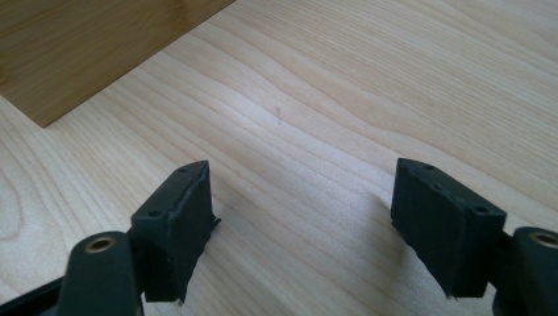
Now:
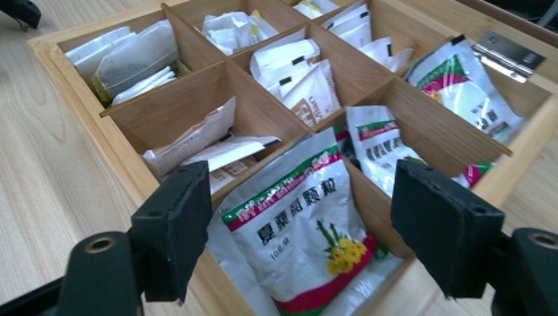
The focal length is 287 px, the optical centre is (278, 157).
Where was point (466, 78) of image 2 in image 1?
out of view
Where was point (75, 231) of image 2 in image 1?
out of view
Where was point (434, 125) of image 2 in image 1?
out of view
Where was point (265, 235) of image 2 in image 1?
out of view
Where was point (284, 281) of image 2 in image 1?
out of view
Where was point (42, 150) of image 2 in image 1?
out of view
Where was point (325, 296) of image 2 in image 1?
out of view
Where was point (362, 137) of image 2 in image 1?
out of view
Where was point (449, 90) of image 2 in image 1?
out of view
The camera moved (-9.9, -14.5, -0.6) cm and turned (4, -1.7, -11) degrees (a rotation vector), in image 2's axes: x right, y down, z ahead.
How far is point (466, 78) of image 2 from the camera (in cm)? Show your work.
Same point in image 1: out of view, so can't triangulate
Estimated depth ≈ 19.0 cm
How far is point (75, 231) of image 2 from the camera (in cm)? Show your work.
Same point in image 1: out of view, so can't triangulate
Estimated depth ≈ 17.6 cm
